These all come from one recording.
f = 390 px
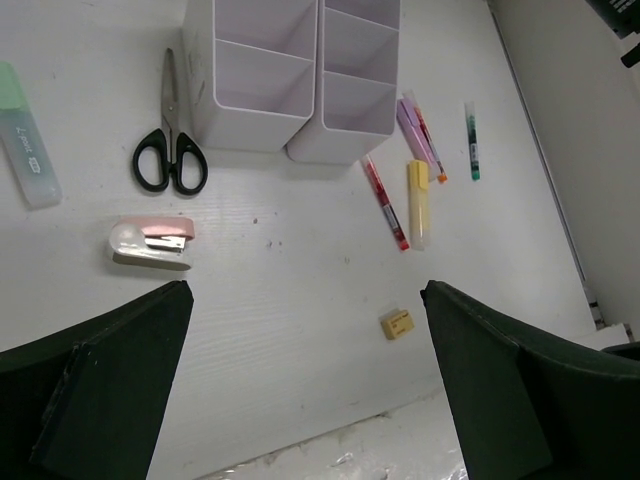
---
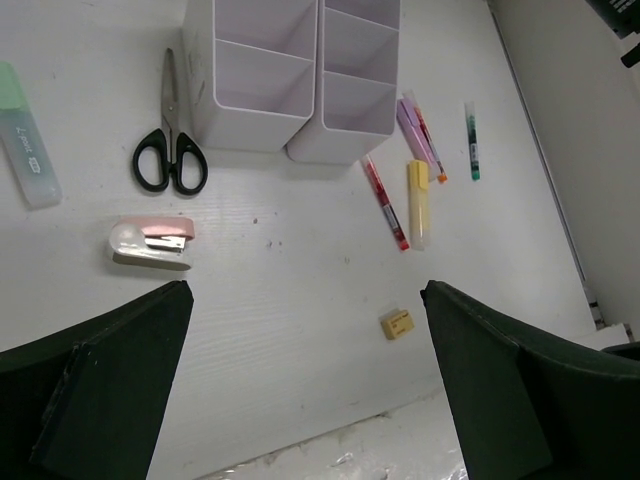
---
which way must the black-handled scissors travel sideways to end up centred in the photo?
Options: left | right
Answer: right
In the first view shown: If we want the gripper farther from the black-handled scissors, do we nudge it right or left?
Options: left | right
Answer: right
